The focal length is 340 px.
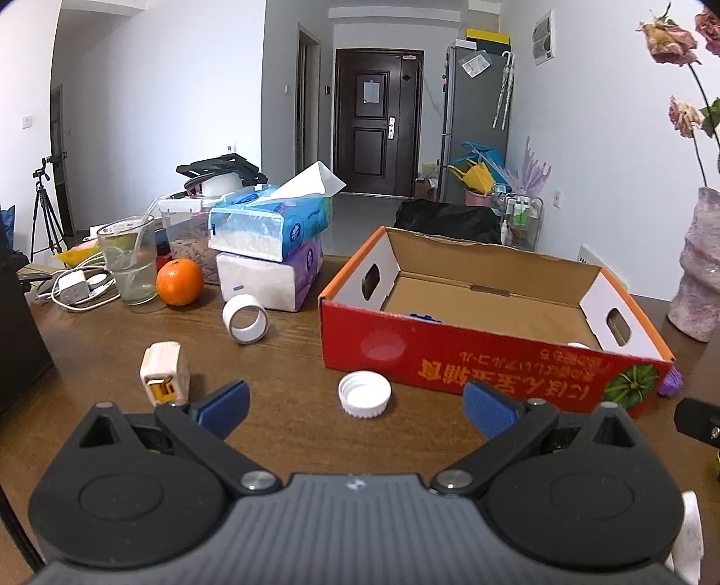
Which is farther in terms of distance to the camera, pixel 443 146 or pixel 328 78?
pixel 328 78

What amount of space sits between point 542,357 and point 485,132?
284.9cm

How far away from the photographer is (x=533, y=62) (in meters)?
1.667

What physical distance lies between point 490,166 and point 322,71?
2.629 metres

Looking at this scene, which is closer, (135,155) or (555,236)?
(555,236)

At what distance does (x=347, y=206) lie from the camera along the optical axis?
12.879ft

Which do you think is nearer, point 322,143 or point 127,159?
point 127,159

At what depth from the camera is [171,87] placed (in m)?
2.155

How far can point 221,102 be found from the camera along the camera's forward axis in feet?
7.240

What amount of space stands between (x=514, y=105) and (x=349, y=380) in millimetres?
2869

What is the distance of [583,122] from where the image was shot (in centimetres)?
116.0

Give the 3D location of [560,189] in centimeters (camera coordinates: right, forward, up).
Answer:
(108.1, 149.5, 58.9)

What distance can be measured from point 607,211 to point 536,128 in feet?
3.604

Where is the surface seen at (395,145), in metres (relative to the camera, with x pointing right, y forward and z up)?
(0.507, 4.198, 2.084)

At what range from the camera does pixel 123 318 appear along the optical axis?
14.03 inches

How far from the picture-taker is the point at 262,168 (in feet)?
8.169

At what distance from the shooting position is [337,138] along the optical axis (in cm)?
426.1

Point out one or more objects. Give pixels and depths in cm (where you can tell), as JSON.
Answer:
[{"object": "dark wooden table", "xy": [279, 360], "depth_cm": 31.2}, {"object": "small white plug", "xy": [164, 371], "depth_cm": 22.8}, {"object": "white tape ring", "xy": [245, 320]}]
